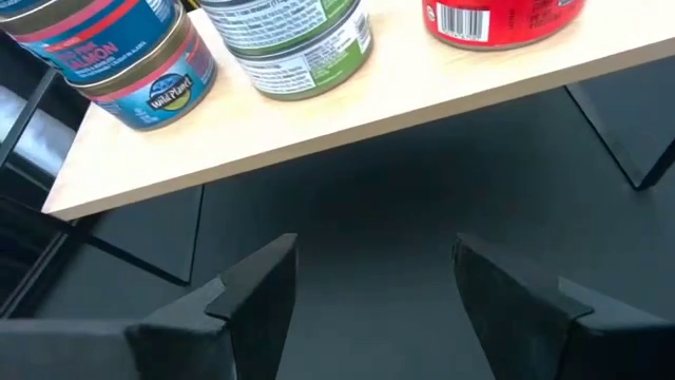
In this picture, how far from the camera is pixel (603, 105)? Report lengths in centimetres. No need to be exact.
Approximately 31 centimetres.
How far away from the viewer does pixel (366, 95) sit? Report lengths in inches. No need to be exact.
Around 8 inches.
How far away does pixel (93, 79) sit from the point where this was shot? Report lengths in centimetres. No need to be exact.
Pixel (93, 79) sits about 20 centimetres away.
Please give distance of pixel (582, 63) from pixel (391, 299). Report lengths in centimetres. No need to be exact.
Looks like 20 centimetres.
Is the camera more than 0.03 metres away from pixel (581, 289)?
Yes.
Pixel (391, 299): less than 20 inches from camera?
Yes.
